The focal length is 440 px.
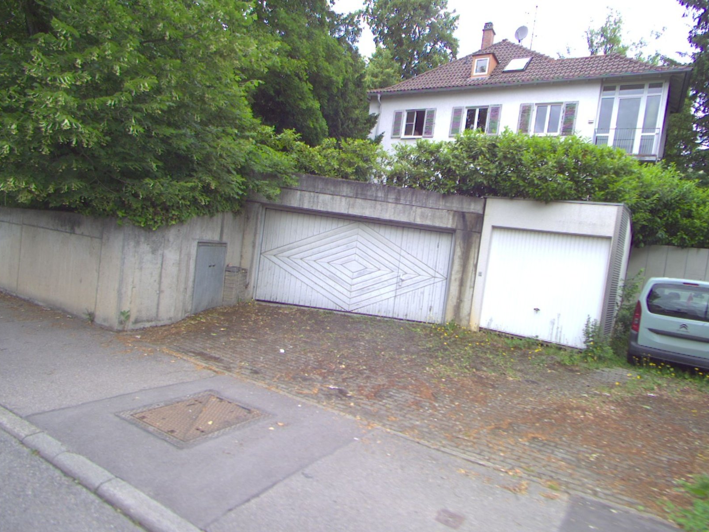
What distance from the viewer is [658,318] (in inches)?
308

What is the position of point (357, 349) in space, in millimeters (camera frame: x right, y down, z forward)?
(62, 1294, 7027)

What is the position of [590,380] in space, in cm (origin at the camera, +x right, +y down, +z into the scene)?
(381, 178, 679)

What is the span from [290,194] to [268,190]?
50cm

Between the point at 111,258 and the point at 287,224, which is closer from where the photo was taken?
the point at 111,258

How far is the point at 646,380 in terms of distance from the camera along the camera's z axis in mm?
7062

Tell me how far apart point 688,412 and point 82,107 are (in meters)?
8.31

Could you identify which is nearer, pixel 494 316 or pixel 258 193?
pixel 258 193

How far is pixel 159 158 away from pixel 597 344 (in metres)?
8.50

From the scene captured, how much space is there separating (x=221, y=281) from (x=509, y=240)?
618 cm

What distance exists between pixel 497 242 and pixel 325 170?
13.9 ft

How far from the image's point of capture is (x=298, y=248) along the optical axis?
1024 centimetres

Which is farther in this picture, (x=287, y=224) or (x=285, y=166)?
(x=287, y=224)

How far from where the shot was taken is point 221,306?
9.11 meters

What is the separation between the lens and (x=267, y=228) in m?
10.3

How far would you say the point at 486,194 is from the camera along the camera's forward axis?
9.78 m

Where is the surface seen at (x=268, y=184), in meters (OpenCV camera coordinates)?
(-1.78, -1.64, 9.30)

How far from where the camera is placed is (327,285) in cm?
1019

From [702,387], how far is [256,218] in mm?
9065

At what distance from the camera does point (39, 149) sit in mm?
5112

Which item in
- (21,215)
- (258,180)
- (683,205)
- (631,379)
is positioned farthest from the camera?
(683,205)

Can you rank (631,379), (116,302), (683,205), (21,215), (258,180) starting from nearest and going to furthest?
(116,302)
(631,379)
(21,215)
(258,180)
(683,205)

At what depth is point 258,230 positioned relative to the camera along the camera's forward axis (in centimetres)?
1003
